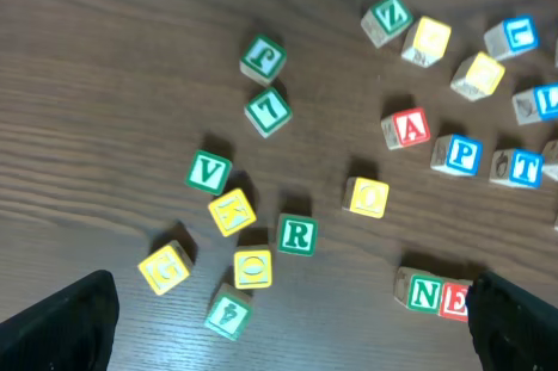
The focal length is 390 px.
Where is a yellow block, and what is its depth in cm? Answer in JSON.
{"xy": [232, 211], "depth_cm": 31.7}
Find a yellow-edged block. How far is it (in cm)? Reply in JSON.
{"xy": [165, 267], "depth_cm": 30.9}
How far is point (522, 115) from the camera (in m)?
0.376
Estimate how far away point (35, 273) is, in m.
0.325
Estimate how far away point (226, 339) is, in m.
0.339
